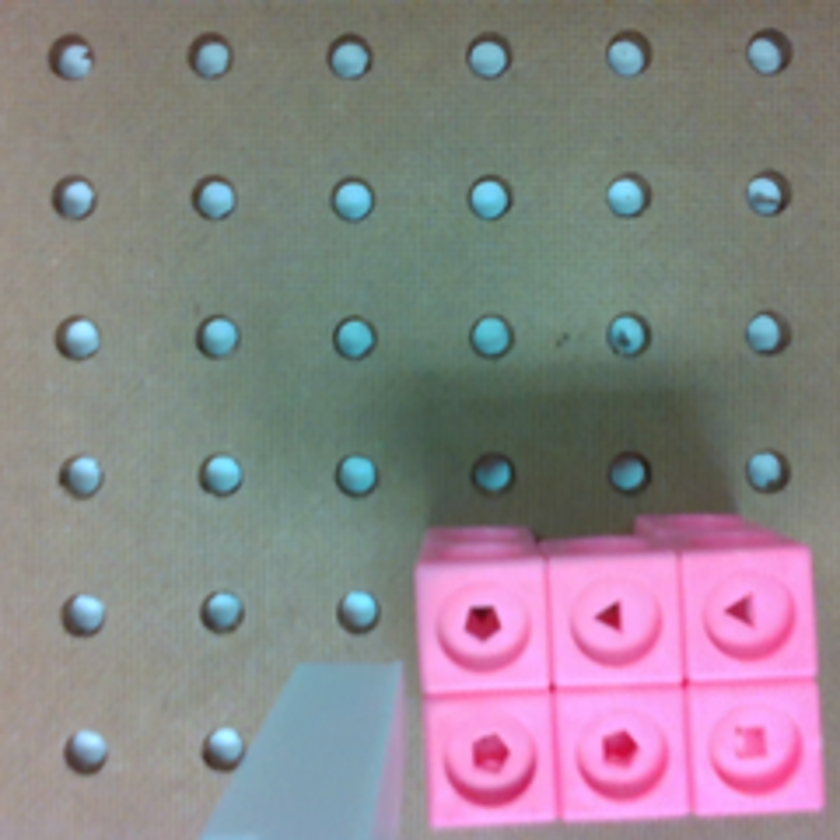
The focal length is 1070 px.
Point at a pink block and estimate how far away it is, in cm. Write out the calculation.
Pixel: (757, 750)
Endpoints: (690, 751), (819, 745)
Apparent size = sqrt((819 - 690)^2 + (751 - 745)^2) = 129 px
Actual size ≈ 1.9 cm
Distance from the camera = focal length * actual size / apparent size = 1070 * 1.9 / 129 = 15.8 cm
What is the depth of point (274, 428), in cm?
19.8
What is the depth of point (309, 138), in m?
0.197
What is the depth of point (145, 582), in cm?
19.9
